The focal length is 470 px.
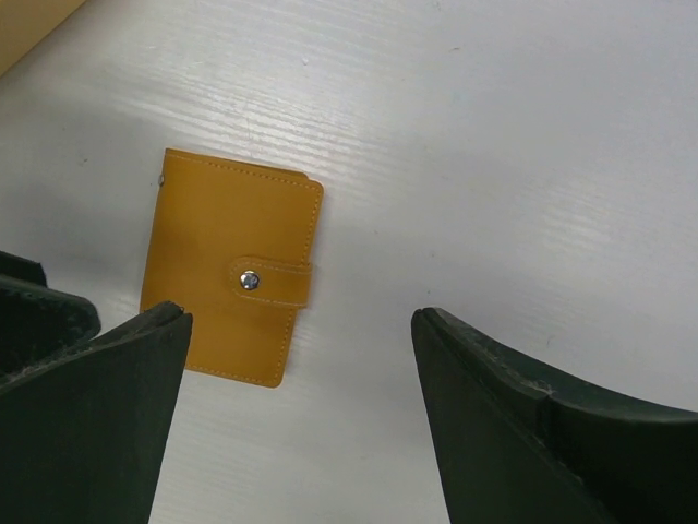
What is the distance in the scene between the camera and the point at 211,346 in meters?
0.227

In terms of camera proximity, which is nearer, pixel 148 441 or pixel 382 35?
pixel 148 441

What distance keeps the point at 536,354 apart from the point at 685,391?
79 mm

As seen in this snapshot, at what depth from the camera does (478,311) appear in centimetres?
24.6

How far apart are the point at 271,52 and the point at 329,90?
0.112ft

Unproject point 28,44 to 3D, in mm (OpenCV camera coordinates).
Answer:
(-153, -104, 210)

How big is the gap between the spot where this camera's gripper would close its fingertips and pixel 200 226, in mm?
97

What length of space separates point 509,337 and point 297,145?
0.477 ft

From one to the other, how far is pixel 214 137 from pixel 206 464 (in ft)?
0.571

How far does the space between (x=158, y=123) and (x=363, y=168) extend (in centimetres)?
10.5

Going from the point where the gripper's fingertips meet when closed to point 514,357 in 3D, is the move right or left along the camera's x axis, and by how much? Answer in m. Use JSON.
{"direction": "right", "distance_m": 0.050}

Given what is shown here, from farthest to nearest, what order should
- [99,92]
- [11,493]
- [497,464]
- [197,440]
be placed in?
[197,440]
[99,92]
[497,464]
[11,493]

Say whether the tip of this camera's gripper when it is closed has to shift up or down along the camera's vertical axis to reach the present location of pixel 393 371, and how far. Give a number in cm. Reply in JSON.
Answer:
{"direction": "down", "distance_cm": 3.9}

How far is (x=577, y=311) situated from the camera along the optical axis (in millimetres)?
248

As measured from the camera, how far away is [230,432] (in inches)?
9.75

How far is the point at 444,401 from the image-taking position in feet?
0.398

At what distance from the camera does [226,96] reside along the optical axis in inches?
8.98

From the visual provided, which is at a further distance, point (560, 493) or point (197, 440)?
point (197, 440)

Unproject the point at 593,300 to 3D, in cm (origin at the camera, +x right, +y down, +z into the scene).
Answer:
(12.3, 2.0, 24.8)

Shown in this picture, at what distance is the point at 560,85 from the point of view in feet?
0.773

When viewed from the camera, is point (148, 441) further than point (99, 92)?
No

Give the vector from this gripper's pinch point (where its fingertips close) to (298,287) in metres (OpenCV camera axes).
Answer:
(-0.009, -0.005, 0.075)

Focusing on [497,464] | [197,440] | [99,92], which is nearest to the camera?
[497,464]

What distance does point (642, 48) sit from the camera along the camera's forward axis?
23.6 cm

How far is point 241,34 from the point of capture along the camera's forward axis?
0.739 feet

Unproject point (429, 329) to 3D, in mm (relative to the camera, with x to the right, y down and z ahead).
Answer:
(22, 19, 134)

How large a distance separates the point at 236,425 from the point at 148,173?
0.140 m
